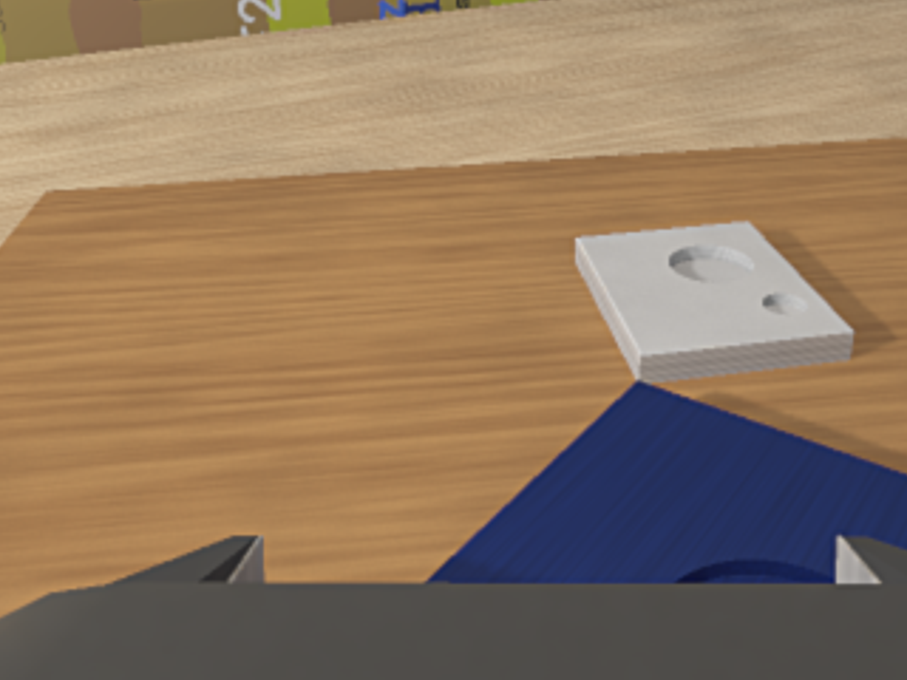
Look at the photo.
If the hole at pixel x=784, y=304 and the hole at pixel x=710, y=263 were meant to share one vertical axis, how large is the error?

2.8 centimetres.

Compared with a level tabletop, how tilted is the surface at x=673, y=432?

0 deg.

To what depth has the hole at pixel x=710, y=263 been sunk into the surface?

0.4 centimetres.

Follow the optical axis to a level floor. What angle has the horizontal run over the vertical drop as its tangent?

59 deg.

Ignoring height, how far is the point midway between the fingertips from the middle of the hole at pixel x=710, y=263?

13.2 centimetres.

